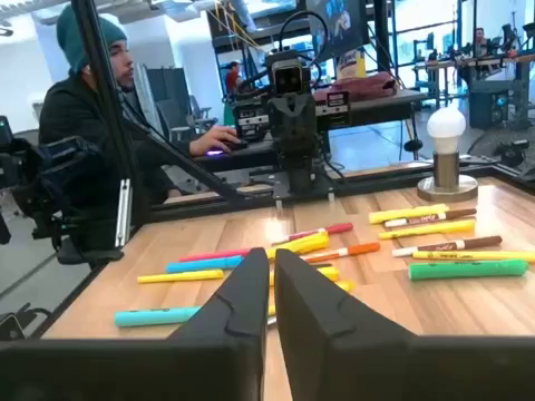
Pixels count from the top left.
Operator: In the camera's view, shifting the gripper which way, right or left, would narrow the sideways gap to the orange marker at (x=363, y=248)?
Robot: right
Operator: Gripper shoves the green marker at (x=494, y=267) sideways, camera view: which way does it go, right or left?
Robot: right
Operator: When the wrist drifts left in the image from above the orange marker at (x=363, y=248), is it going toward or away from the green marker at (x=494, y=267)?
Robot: away from
